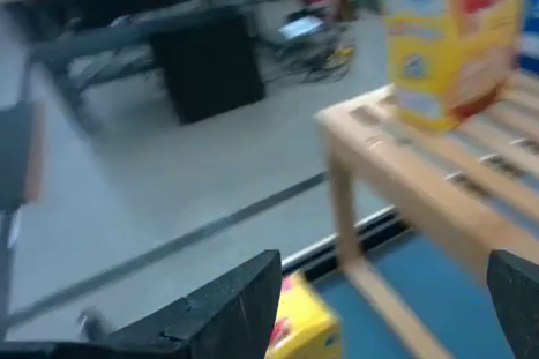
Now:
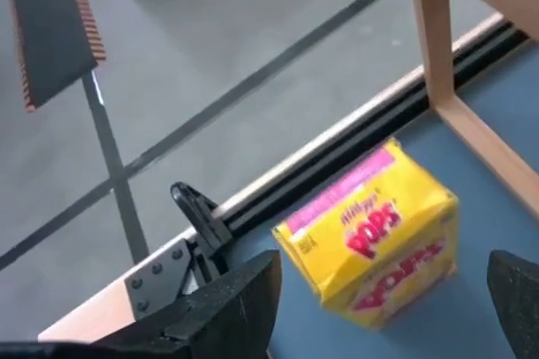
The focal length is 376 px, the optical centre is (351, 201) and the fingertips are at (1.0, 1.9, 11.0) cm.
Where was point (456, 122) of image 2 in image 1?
[360, 277]
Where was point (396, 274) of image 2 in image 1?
out of view
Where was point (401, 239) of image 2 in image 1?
[290, 350]
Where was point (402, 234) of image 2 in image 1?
[291, 346]
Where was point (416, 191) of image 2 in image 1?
[307, 311]
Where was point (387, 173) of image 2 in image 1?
[285, 296]
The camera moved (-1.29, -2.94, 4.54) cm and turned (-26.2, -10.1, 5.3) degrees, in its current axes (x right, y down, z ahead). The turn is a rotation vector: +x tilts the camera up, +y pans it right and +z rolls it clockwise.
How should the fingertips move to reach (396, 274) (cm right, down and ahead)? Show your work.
Match in image 1: out of view, so can't triangulate
Depth ~ 17.8 cm
Right of the camera = (x - centre x) * depth / focal length = (396 - 351) * 17.8 / 376 = 2.1 cm
Down from the camera = (y - centre y) * depth / focal length = (274 - 201) * 17.8 / 376 = 3.5 cm
Offset = (right, down, depth) - fingertips = (2.1, 3.5, 17.8) - (1.0, 1.9, 11.0) = (1.1, 1.6, 6.8) cm
If I closed now, would that point be between the fingertips? no
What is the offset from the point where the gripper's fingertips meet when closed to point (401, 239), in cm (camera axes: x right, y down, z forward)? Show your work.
Match in image 1: (290, 350)
Lens distortion: small
Without the rotation = (290, 350) rotated by (26.2, 10.1, -5.3) degrees = (365, 172)
Shift in y = 172 - 239 = -67 px
Pixels from centre = 172 - 201 = -29 px
Depth = (focal length * move down - pixels from centre * move ahead) / shift = (376 * (-2.94) - (-29) * 4.54) / (-67) = (-1105.44 - (-131.66)) / (-67) = -973.78 / (-67) = 14.5 cm
Right of the camera = (x - centre x) * depth / focal length = (401 - 351) * 14.5 / 376 = 1.9 cm
Down from the camera = (y - centre y) * depth / focal length = (239 - 201) * 14.5 / 376 = 1.5 cm
Offset = (right, down, depth) - fingertips = (1.9, 1.5, 14.5) - (1.0, 1.9, 11.0) = (0.9, -0.4, 3.5) cm
If I closed now, would that point be between the fingertips? no
